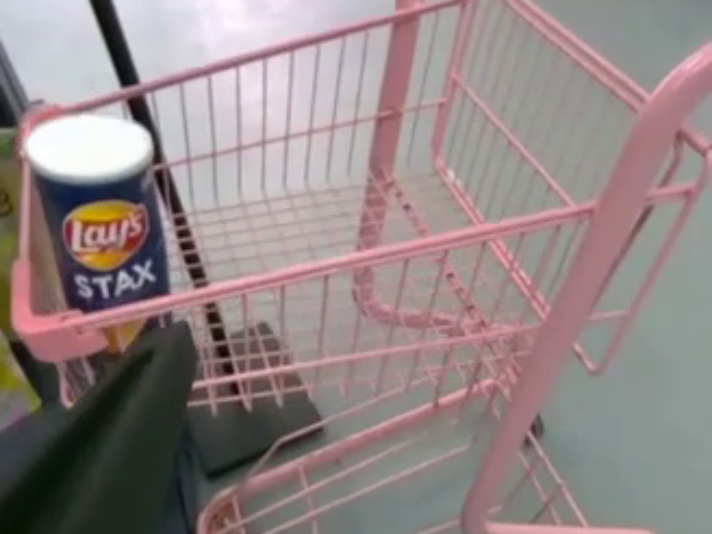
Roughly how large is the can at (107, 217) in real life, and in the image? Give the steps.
Real size ≈ 11.6 cm
Edges: (79, 116), (131, 302)
Apparent size = √((131 - 79)² + (302 - 116)²) = 193 px
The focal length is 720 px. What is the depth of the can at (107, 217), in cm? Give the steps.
Depth = focal length × real size / apparent size = 720 × 11.6 / 193 = 43.3 cm
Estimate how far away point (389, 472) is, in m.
1.260
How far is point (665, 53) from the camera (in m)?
2.467
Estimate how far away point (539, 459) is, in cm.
129.0
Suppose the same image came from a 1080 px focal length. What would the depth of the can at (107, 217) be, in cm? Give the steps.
Depth = focal length × real size / apparent size = 1080 × 11.6 / 193 = 64.9 cm
